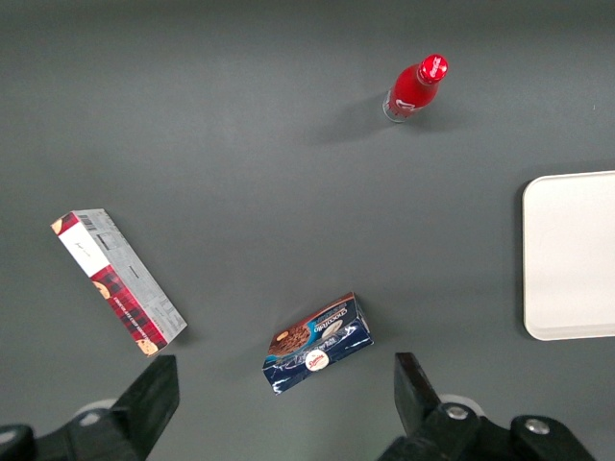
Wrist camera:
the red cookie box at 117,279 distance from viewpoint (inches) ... 20.6
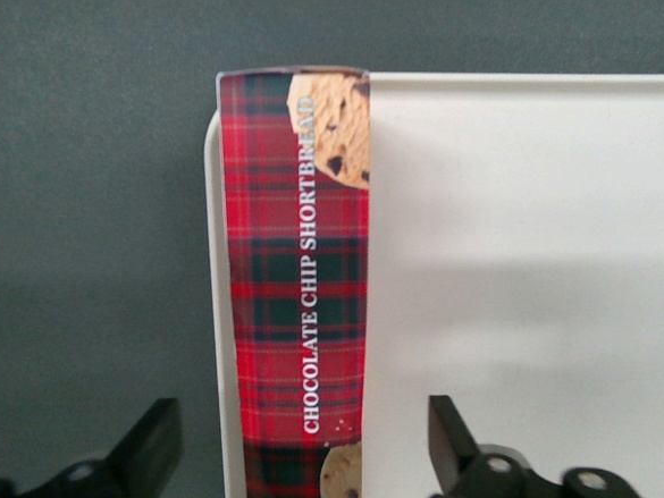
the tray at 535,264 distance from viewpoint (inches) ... 8.5
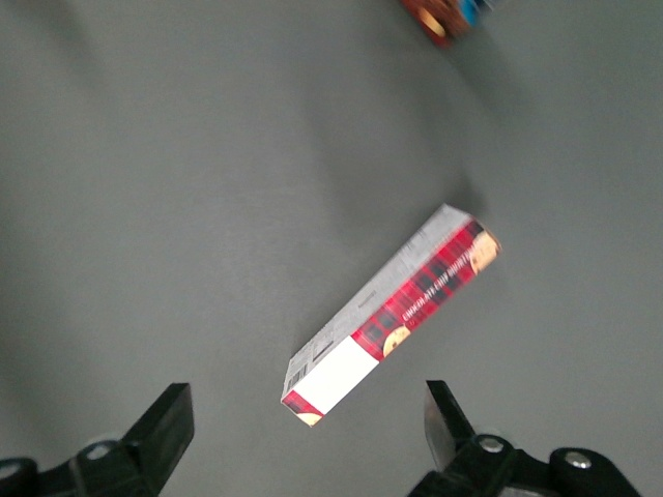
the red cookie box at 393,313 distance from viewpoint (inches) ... 13.2
